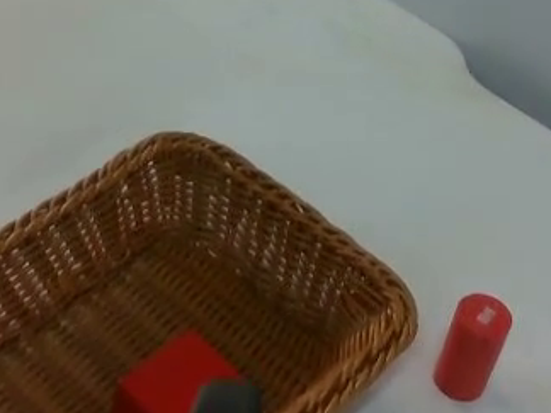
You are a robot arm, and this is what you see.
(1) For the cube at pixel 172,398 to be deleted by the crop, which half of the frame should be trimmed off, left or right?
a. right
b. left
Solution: b.
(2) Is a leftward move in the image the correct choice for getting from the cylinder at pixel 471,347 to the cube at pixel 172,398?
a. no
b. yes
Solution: b.
